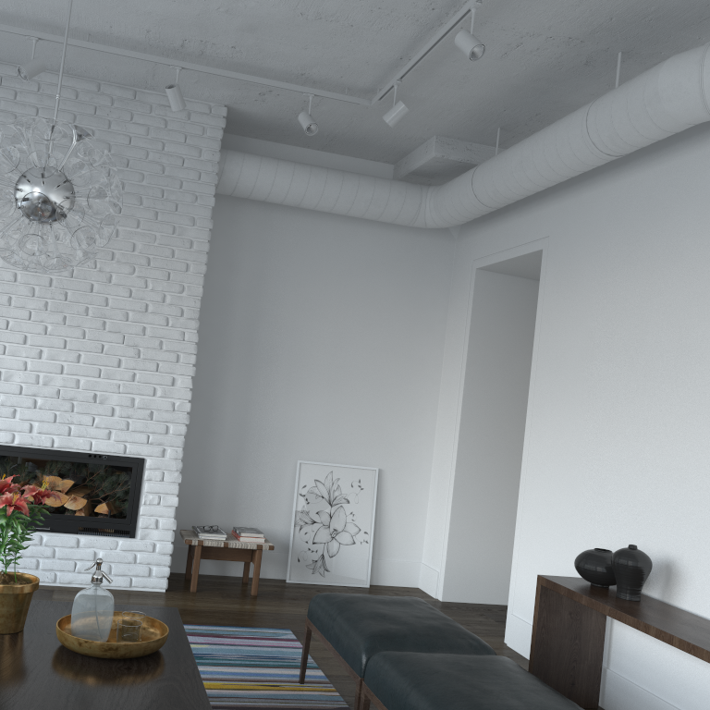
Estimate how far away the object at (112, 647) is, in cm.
284.0
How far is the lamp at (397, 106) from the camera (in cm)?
456.3
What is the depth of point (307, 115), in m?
4.832
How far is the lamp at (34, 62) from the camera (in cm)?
451.6
